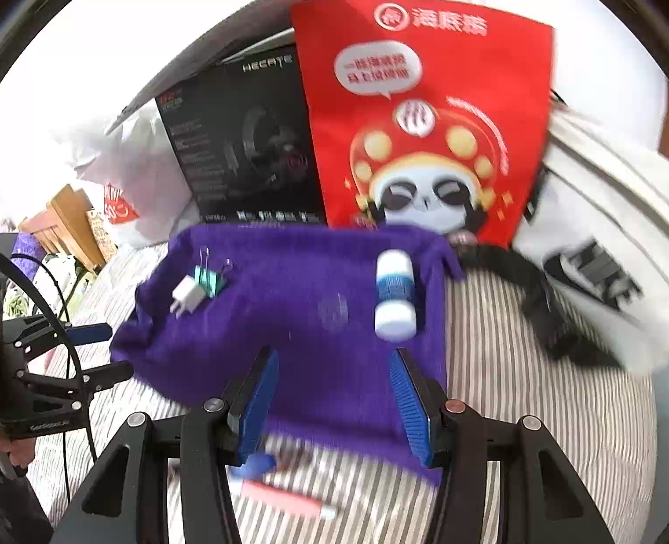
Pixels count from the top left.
Query: Tell me the distance between the camera and the spot at <394, 414>. [cm]
Result: 19 centimetres
Query: Given the spot at <354, 420> and the spot at <159, 211>, return the one farther from the camera.
Result: the spot at <159, 211>
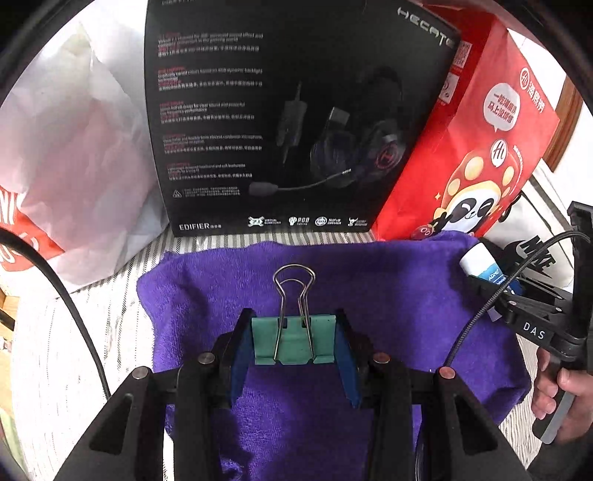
Query: Tell me the distance between the camera and the spot at <264, 215>. [cm]
Result: 20 centimetres
Query: Given the spot at <392, 161> and the spot at <191, 167>, return the one farther from the camera.
Result: the spot at <392, 161>
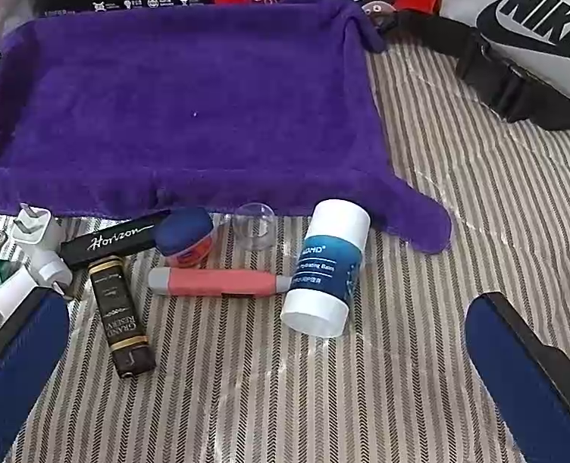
Query: Tell me the distance between the camera and the spot at <110, 237>. [cm]
Result: 29 centimetres
Query: Given the spot at <183, 40> and the spot at <164, 147>, return the one farther from the camera.
Result: the spot at <183, 40>
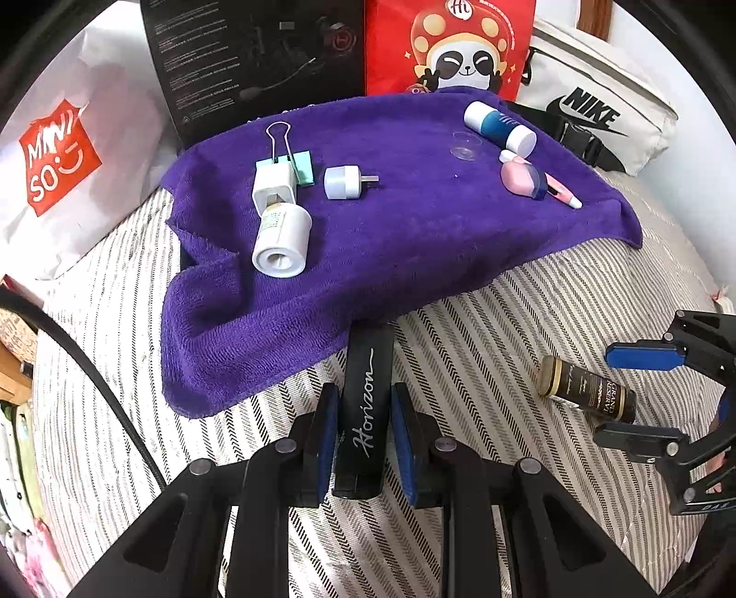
Query: Tell me the distance between the camera and the spot at <269, 459>. [cm]
Result: 7 centimetres
Query: Given the spot at <471, 202> and the spot at <467, 320>, return the one farther from the camera.
Result: the spot at <471, 202>
